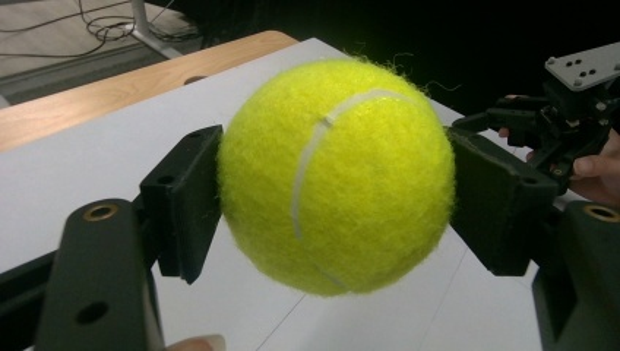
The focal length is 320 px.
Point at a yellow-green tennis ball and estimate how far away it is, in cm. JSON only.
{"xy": [337, 160], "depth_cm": 7.5}
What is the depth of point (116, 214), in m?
0.071
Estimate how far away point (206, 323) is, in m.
0.226
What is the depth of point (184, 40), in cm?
193.0
